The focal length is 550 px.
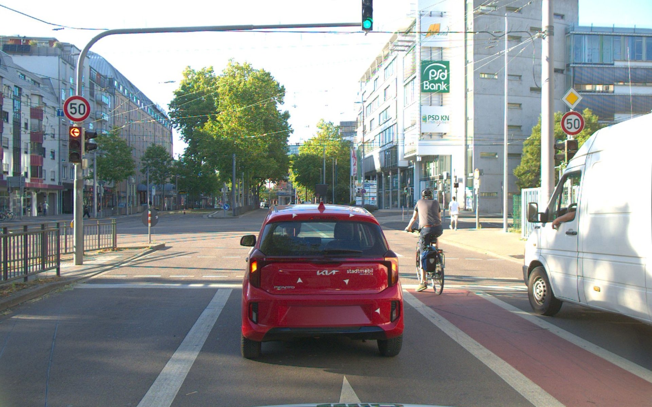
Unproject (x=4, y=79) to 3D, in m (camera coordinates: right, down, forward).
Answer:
(-34.73, -12.21, 58.32)

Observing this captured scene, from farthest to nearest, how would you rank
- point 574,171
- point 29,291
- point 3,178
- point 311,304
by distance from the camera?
point 3,178, point 29,291, point 574,171, point 311,304

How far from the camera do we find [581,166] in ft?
23.4

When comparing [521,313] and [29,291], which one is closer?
[521,313]

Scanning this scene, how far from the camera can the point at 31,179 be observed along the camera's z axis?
66.9 meters

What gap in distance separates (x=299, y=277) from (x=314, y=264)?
0.19 m

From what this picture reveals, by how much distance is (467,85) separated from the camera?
211ft

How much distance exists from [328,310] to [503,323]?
3.00 meters

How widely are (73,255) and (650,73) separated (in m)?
69.6

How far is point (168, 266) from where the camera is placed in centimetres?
1290

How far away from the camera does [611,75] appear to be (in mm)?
65484

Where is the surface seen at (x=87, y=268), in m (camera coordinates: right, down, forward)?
(-5.56, 1.48, 12.50)

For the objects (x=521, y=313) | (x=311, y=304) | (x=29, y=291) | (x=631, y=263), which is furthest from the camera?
(x=29, y=291)

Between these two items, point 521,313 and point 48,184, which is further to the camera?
point 48,184

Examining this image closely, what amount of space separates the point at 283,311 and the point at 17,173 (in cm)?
6875

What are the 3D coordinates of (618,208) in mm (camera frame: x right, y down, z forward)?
(3244, 94, 6192)

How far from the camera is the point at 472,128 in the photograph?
62.2 metres

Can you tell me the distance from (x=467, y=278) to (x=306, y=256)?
7192 millimetres

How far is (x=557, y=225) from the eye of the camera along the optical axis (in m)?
7.42

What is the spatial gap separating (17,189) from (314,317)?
69038 millimetres

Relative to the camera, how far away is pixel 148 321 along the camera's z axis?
711cm

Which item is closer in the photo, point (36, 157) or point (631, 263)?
point (631, 263)

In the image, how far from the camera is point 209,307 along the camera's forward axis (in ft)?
26.1
